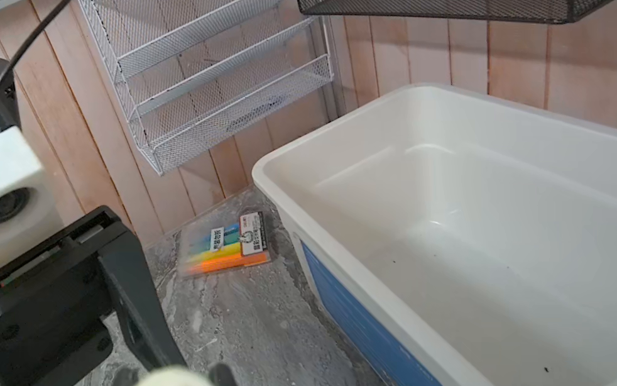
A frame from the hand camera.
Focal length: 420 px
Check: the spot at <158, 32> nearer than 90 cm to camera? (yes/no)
Yes.
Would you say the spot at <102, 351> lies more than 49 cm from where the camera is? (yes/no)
No.
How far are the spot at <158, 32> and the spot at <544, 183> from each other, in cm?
About 50.9 cm.
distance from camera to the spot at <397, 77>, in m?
About 0.759 m.
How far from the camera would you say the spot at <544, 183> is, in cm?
About 47.0 cm.
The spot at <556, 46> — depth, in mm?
About 570 mm.
